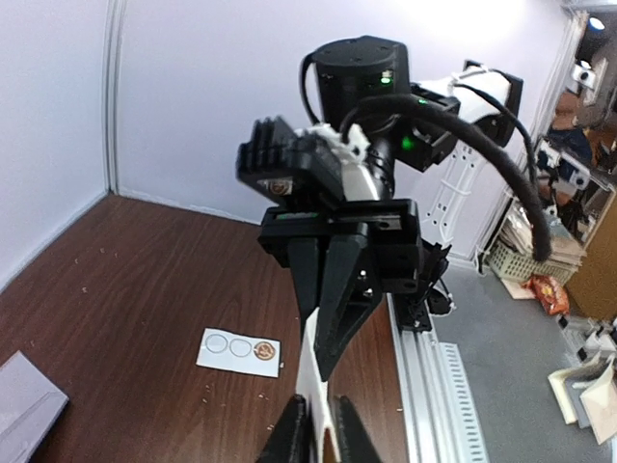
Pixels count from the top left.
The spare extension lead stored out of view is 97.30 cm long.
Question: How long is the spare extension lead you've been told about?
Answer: The spare extension lead is 97.30 cm long.

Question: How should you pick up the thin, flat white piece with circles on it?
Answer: Gently pinch it by an edge.

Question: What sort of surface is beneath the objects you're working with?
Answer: They're on a dark brown surface with a wood grain.

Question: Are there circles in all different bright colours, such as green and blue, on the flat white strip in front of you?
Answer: No, the circles on the strip aren't green or blue.

Question: Which one is closer up, pixel column 293, row 442 or pixel column 178, row 96?
Answer: pixel column 293, row 442

